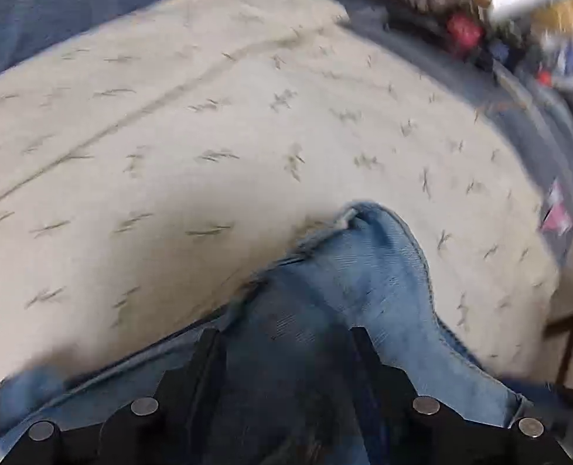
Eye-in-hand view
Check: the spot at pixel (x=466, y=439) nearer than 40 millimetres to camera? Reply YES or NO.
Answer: NO.
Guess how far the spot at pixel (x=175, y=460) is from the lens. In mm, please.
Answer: 64 millimetres or so.
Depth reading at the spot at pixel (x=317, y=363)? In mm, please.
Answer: 138 millimetres from the camera.
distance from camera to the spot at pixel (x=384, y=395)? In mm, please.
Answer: Around 84 millimetres.
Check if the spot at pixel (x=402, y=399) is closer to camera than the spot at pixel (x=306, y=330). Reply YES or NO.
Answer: YES.
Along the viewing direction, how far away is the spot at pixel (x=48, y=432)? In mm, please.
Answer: Maybe 62 millimetres.
